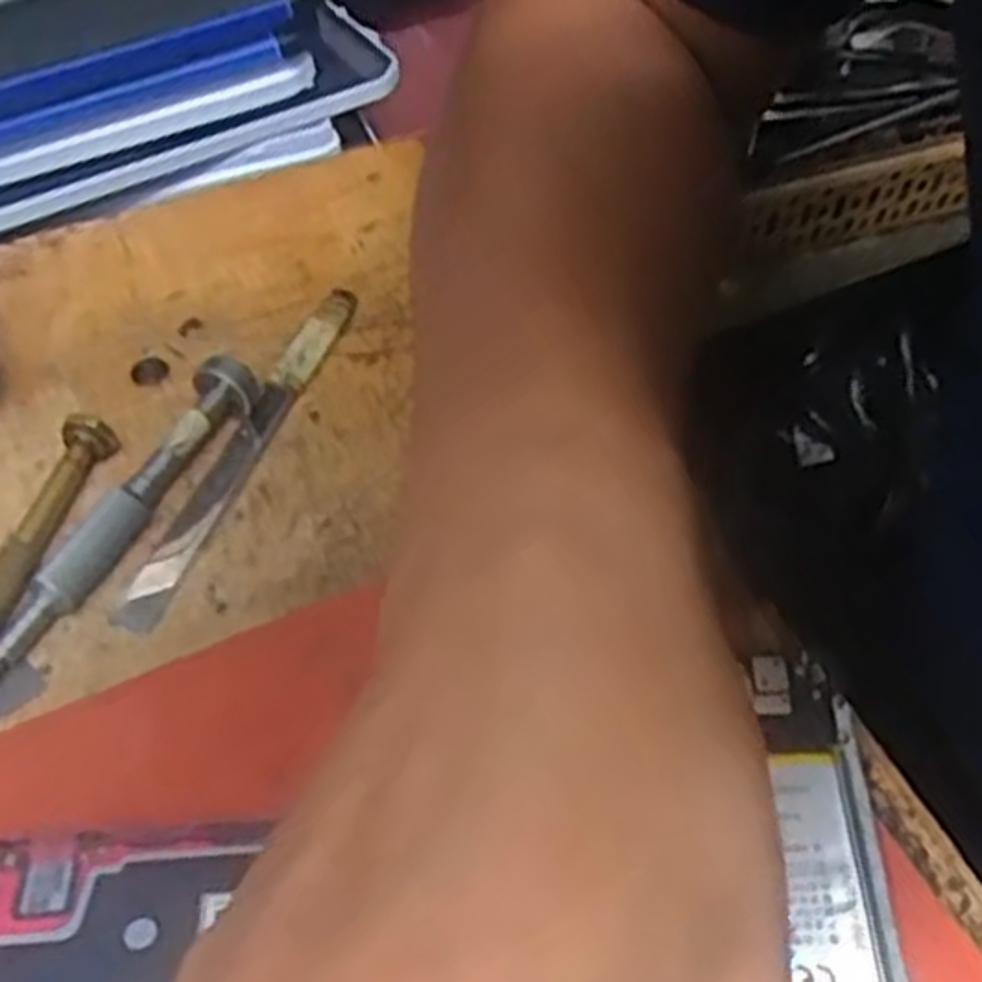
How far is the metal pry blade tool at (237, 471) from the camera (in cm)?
33.1
